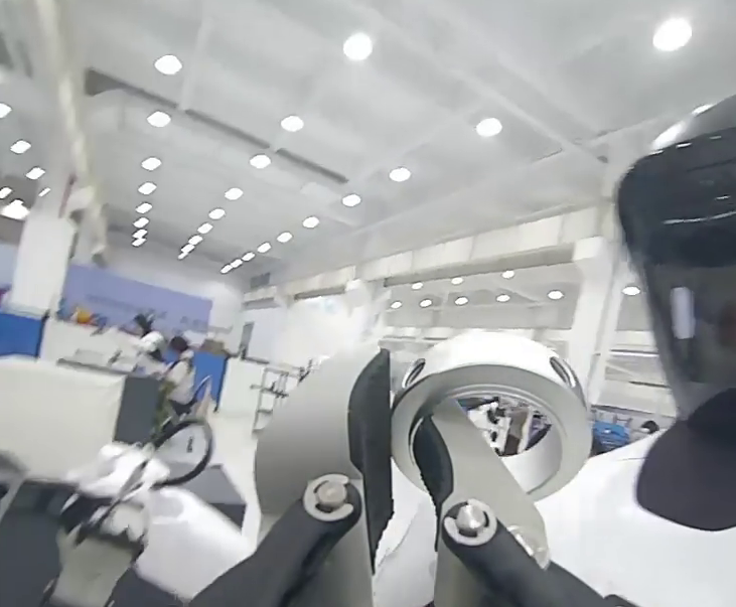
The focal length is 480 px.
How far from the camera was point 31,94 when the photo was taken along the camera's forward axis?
20.755 feet

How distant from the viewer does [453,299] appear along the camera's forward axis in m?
8.317

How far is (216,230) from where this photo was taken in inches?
324.28

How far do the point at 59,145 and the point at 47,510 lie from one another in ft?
26.444

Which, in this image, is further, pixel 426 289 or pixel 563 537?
pixel 426 289

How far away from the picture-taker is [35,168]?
7452 millimetres

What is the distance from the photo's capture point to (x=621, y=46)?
4.292 m

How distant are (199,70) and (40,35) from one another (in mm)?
1584

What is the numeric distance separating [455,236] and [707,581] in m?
8.100

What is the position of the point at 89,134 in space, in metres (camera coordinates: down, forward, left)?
(-2.409, 7.572, 4.012)

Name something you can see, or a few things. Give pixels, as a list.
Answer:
- ring (508, 372)

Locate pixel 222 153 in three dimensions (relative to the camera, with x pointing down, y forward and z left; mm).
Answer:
(-2183, 7729, 2148)

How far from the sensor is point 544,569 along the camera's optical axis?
0.073 meters

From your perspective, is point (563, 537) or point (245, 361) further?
point (245, 361)

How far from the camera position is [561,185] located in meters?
6.395

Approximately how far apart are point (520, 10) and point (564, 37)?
0.458 meters

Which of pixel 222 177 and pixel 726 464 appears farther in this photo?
pixel 222 177

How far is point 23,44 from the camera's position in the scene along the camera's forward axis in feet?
18.360
